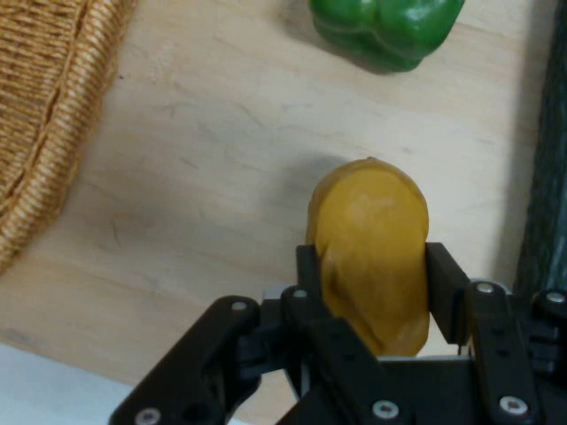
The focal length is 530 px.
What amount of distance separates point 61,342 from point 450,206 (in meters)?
0.202

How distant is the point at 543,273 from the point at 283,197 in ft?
0.397

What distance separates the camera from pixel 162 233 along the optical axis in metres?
0.268

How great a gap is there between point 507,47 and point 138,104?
185 mm

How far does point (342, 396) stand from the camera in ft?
0.320

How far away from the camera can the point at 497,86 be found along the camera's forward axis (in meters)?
0.265

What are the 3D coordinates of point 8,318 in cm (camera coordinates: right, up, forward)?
(-13.6, -5.3, 26.8)

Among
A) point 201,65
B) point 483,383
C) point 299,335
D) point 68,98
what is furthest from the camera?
point 201,65

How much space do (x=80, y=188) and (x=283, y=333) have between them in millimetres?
170

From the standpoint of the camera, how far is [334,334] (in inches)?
4.60

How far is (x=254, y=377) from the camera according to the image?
0.460ft

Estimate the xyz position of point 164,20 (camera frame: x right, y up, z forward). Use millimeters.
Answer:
(-61, 97, 273)

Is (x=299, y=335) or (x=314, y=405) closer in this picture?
(x=314, y=405)

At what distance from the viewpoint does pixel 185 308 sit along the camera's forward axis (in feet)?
0.871

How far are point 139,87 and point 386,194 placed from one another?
148 millimetres

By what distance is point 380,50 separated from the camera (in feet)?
0.784

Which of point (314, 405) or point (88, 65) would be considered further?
point (88, 65)

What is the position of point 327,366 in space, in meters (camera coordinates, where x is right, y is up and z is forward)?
(0.009, -0.031, 0.106)

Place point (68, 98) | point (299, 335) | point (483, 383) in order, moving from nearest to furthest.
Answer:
point (483, 383) < point (299, 335) < point (68, 98)

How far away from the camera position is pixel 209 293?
266mm

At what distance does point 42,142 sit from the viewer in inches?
9.96

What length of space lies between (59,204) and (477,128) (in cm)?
20.7
